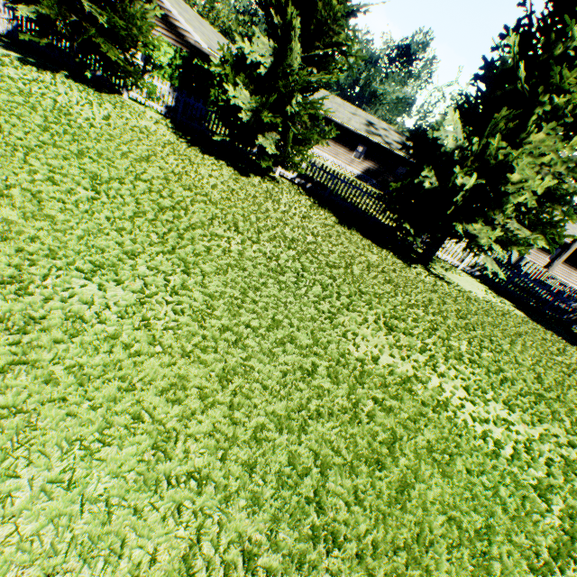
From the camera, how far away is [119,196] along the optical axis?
5055 millimetres

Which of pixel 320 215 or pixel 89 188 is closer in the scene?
pixel 89 188

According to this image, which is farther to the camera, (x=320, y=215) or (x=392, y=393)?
(x=320, y=215)

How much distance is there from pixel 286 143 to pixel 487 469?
33.6 ft

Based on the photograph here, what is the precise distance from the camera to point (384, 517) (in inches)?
95.7

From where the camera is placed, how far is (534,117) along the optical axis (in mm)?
7645

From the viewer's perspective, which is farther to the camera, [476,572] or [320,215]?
[320,215]

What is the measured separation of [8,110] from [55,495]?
305 inches

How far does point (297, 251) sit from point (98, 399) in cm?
488

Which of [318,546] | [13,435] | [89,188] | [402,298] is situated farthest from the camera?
[402,298]

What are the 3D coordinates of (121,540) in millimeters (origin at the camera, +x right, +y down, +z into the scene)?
(-971, 1463, 1675)

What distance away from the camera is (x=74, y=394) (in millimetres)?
2184

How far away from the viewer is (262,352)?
3406 millimetres

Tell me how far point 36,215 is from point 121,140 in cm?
497

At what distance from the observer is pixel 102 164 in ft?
18.5

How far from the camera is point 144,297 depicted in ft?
10.8

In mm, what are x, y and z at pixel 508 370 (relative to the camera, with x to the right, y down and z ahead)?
(4711, 1751, 6191)

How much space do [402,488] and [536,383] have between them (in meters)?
5.70

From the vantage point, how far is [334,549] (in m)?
2.04

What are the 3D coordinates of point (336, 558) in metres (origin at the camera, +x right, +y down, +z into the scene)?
(0.35, 1.94, 2.07)

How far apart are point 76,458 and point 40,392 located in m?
0.58

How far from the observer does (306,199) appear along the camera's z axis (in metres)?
11.8

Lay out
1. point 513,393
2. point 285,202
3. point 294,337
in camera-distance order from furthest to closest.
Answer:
1. point 285,202
2. point 513,393
3. point 294,337
